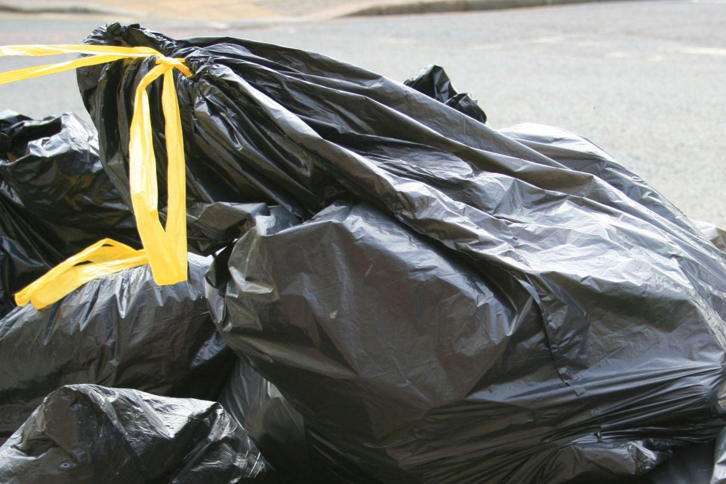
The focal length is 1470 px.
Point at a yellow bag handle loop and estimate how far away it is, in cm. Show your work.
Position in the image: (142, 172)
Endpoints: (90, 45), (155, 282)
Apparent span = √((155 − 90)² + (282 − 45)²) = 246 px
Actual span ≈ 26.0 cm
Depth = focal length × actual span ÷ apparent span = 1470 × 26.0 ÷ 246 = 155.4 cm
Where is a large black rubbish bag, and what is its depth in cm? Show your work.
Position in the image: (446, 282)
Endpoints: (79, 74), (714, 429)
Apparent span = √((714 − 79)² + (429 − 74)²) = 727 px
Actual span ≈ 72.8 cm
Depth = focal length × actual span ÷ apparent span = 1470 × 72.8 ÷ 727 = 147.2 cm
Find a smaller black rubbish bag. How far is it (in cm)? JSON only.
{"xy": [105, 345], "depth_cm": 177.1}
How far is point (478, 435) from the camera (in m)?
1.444
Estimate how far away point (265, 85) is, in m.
1.558
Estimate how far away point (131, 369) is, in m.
1.777
